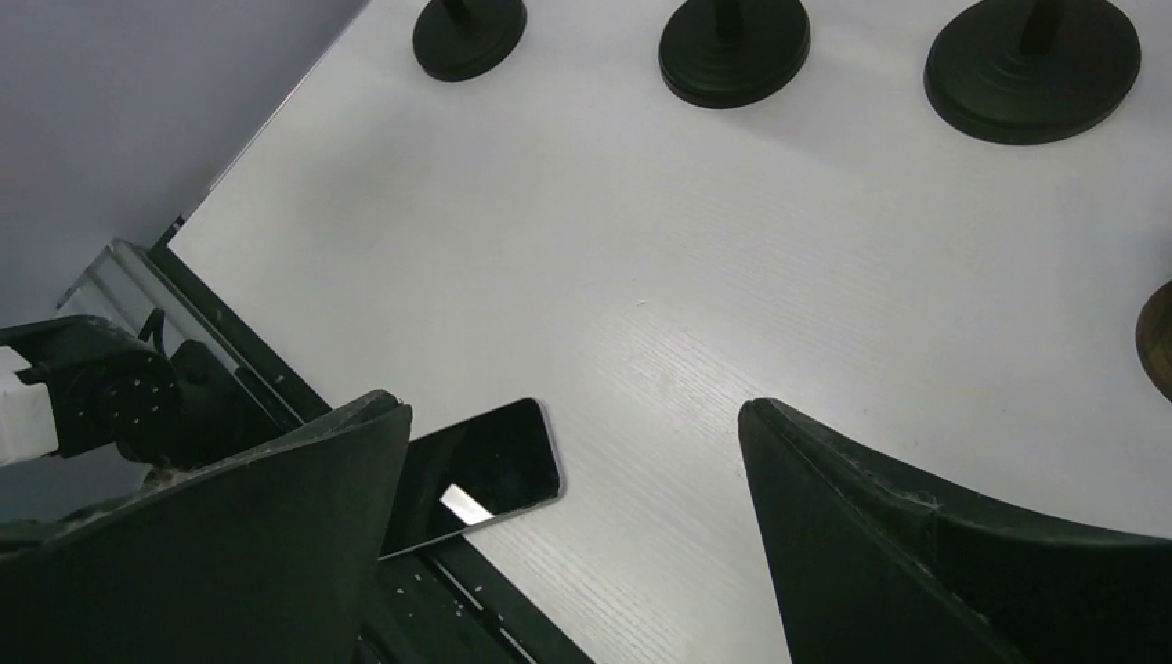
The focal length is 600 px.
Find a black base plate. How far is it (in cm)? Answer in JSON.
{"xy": [722, 75], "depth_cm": 43.6}
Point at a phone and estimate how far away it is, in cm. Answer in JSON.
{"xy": [481, 471], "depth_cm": 39.7}
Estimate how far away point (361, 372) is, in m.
0.46
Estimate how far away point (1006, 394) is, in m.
0.32
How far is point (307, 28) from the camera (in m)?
0.65
